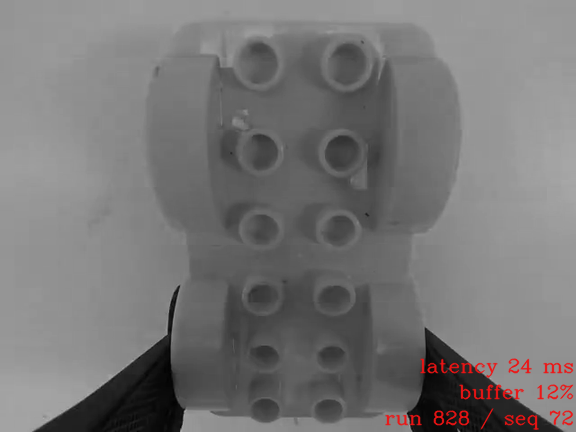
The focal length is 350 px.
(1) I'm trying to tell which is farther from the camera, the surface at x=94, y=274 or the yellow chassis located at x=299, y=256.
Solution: surface at x=94, y=274
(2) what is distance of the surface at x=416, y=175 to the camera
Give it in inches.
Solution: 2.6
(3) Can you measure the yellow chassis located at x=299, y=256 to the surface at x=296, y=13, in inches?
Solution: 2.6
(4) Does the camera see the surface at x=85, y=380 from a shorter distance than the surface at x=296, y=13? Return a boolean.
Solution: false
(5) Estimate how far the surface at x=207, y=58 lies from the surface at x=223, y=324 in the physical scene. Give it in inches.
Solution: 2.1
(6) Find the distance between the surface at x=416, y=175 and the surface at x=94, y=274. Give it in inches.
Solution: 4.4
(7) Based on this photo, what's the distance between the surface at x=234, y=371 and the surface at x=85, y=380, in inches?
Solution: 3.5
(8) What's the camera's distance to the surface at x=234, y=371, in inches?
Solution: 3.3
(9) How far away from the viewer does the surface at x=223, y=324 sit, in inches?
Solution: 3.0
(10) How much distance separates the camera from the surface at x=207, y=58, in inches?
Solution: 2.6
